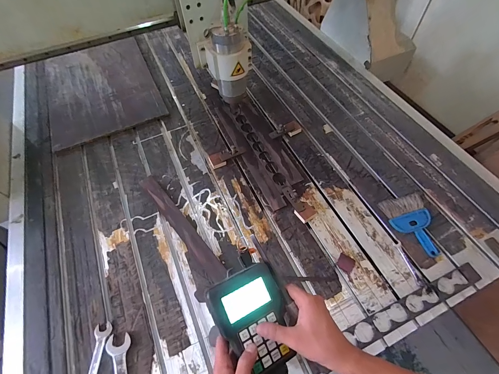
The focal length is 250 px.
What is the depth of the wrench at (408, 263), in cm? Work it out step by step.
Edge pixels: (395, 243), (424, 286)
True size parallel to the image plane ≈ 14.3 cm
Size in pixels = √((424 − 395)² + (286 − 243)²) = 52 px
Depth = focal length × true size ÷ size in pixels = 250 × 14.3 ÷ 52 = 68.8 cm
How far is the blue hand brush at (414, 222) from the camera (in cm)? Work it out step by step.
Edge pixels: (396, 198), (436, 257)
True size parallel to the image plane ≈ 21.1 cm
Size in pixels = √((436 − 396)² + (257 − 198)²) = 71 px
Depth = focal length × true size ÷ size in pixels = 250 × 21.1 ÷ 71 = 74.3 cm
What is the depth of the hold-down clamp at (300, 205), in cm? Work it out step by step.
Edge pixels: (282, 189), (312, 219)
True size parallel to the image plane ≈ 13.4 cm
Size in pixels = √((312 − 282)² + (219 − 189)²) = 42 px
Depth = focal length × true size ÷ size in pixels = 250 × 13.4 ÷ 42 = 79.8 cm
